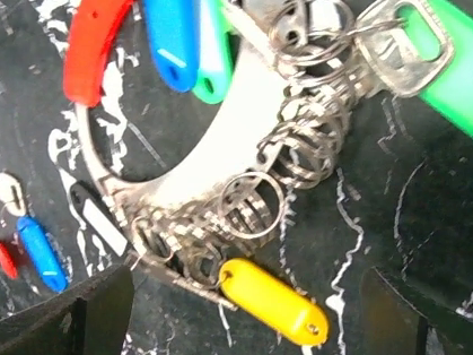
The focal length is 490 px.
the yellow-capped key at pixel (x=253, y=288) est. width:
17 mm.
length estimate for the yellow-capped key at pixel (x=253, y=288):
48 mm.
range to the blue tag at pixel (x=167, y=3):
145 mm.
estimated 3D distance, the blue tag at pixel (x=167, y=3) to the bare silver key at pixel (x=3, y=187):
180 mm.
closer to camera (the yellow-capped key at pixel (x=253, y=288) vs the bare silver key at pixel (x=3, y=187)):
The yellow-capped key.
